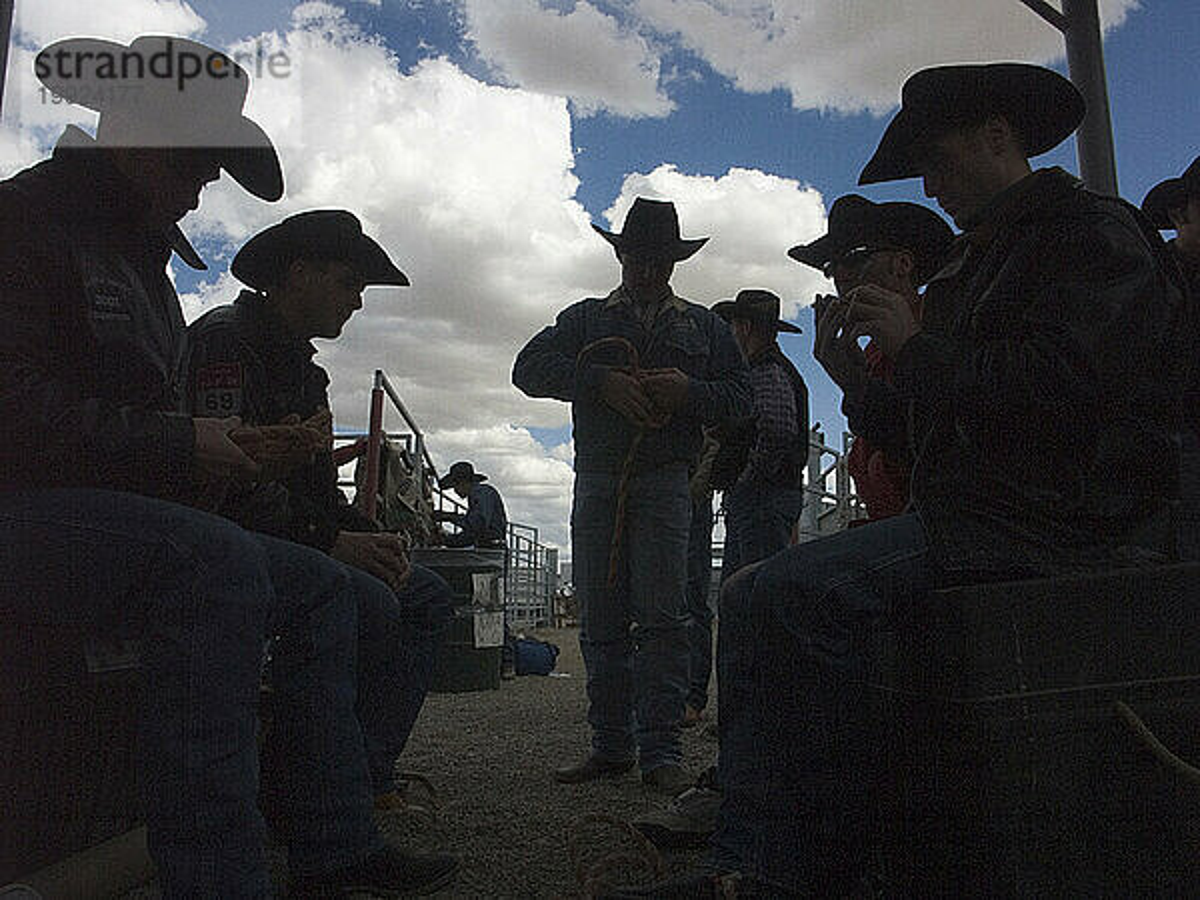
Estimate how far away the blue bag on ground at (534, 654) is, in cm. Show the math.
Edges: (511, 655), (558, 655)
Physical size ≈ 37.3 cm
Apparent size = 558 − 511 = 47 px
Focal length ≈ 920 px
Depth = focal length × physical size / apparent size = 920 × 37.3 / 47 = 730.1 cm
